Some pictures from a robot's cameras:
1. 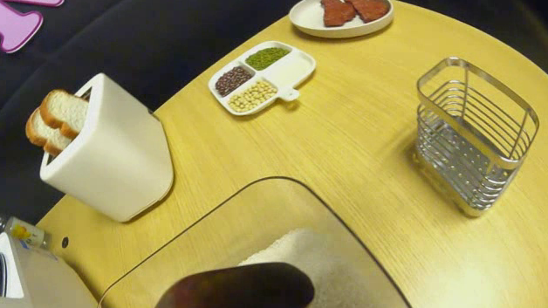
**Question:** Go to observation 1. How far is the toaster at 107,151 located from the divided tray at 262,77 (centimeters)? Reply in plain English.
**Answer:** The actual distance between the toaster at 107,151 and the divided tray at 262,77 is close to 26.9 centimetres.

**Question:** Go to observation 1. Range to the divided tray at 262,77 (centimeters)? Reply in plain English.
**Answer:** The range from the camera to the divided tray at 262,77 is 43.4 centimetres.

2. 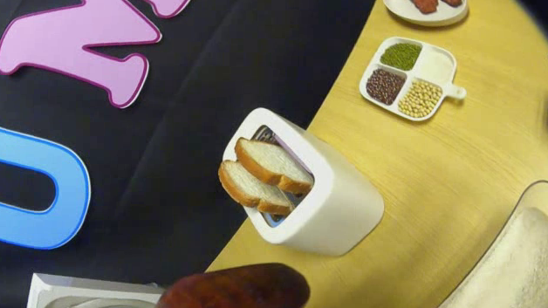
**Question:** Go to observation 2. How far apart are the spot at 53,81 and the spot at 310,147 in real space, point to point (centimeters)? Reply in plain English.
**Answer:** Between the spot at 53,81 and the spot at 310,147, the distance is 43.6 centimetres.

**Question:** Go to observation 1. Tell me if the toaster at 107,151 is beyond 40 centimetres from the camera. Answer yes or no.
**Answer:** no

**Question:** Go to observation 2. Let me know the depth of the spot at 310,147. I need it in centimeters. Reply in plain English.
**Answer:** Looking through the camera, the spot at 310,147 is about 34.3 centimetres away.

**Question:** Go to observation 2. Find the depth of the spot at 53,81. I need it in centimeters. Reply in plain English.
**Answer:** The depth at the spot at 53,81 is 36.3 centimetres.

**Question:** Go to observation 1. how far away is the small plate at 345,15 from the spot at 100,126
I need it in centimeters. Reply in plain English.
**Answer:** Straight-line distance, the spot at 100,126 to the small plate at 345,15: 46.1 centimetres.

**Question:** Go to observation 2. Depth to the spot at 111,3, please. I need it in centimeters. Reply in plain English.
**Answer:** The distance from the camera to the spot at 111,3 is 37.7 centimetres.

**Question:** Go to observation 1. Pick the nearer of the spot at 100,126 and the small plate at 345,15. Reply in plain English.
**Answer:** Of the spot at 100,126 and the small plate at 345,15, nearest the camera position is the spot at 100,126.

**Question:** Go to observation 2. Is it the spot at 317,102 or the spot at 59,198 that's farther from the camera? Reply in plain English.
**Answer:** Seen from the camera, of the spot at 317,102 and the spot at 59,198 the further one is the spot at 317,102.

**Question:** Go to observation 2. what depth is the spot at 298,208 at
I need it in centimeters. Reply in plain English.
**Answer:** From the lens, the spot at 298,208 is about 31.8 centimetres away.

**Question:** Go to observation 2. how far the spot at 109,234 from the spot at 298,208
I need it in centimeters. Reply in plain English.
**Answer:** The straight-line distance between the spot at 109,234 and the spot at 298,208 is 42.7 centimetres.

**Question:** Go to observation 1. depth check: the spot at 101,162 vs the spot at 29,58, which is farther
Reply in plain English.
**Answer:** Of the spot at 101,162 and the spot at 29,58, the one sitting further away is the spot at 29,58.

